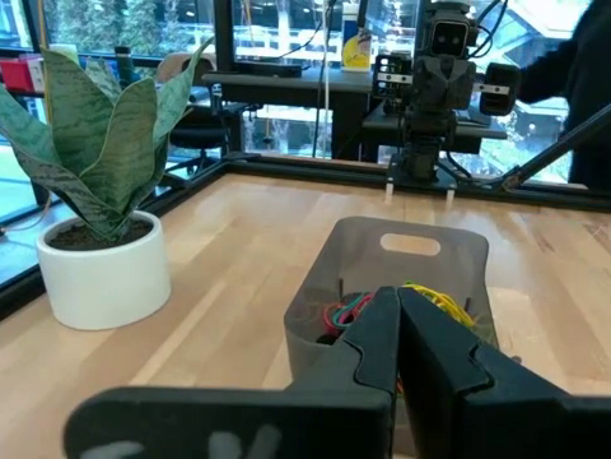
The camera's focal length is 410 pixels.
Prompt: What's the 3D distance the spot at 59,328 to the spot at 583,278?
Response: approx 54.2 cm

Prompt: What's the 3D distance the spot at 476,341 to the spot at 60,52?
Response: approx 28.6 cm

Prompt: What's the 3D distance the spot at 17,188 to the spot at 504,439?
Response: approx 371.8 cm

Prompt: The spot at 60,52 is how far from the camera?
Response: Around 26.0 cm.

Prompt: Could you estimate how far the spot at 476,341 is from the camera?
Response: Its depth is about 7.1 cm.

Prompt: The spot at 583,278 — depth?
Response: Somewhere near 45.2 cm.

